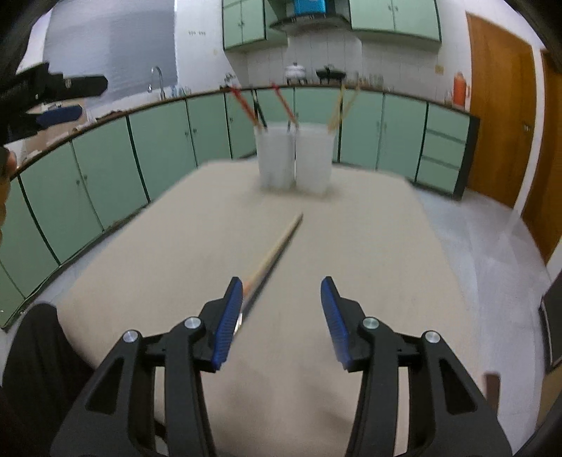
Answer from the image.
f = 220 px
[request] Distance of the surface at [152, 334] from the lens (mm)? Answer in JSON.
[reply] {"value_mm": 186}
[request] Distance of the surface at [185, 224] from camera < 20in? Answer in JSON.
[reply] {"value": true}
